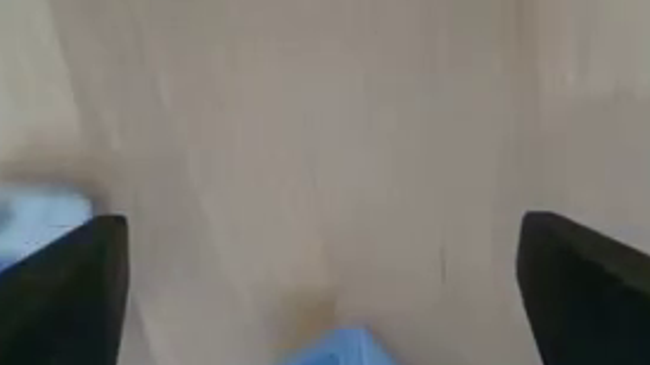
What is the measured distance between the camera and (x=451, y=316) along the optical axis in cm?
18.7

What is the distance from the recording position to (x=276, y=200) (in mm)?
170

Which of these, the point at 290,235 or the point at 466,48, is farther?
the point at 290,235

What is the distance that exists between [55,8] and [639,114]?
12.0cm

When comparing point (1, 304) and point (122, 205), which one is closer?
point (1, 304)

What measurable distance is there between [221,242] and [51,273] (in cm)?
9.3

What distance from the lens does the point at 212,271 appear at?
0.588 ft

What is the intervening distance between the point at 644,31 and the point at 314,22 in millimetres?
64

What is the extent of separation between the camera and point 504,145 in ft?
0.542

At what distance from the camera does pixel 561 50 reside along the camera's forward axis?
0.155 meters

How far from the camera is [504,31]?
0.153 metres

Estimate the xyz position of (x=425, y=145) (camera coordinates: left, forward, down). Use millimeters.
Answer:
(-21, 165, -8)

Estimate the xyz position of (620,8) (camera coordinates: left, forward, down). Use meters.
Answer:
(-0.057, 0.151, -0.034)

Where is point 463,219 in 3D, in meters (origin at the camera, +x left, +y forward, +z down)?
(-0.030, 0.174, 0.008)

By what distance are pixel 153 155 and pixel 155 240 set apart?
0.86 inches

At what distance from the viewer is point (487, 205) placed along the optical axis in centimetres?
17.2

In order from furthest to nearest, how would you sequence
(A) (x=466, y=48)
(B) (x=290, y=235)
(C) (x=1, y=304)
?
1. (B) (x=290, y=235)
2. (A) (x=466, y=48)
3. (C) (x=1, y=304)

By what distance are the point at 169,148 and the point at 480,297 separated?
79 mm

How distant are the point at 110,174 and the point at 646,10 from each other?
0.114m

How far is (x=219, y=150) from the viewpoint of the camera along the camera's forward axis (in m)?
0.164

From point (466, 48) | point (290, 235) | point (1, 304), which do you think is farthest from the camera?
point (290, 235)

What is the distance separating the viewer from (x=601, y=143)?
0.166m

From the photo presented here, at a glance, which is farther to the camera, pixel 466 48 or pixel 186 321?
pixel 186 321
